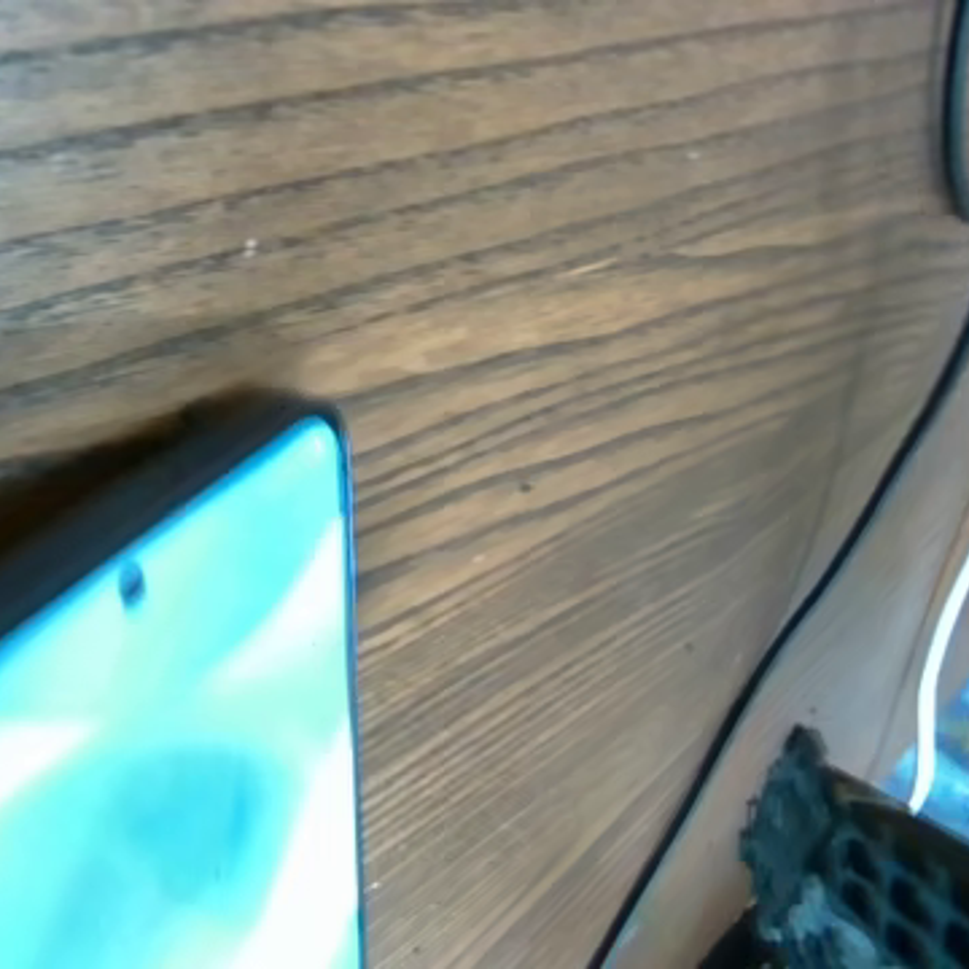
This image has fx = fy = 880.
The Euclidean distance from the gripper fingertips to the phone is 3.0 cm.
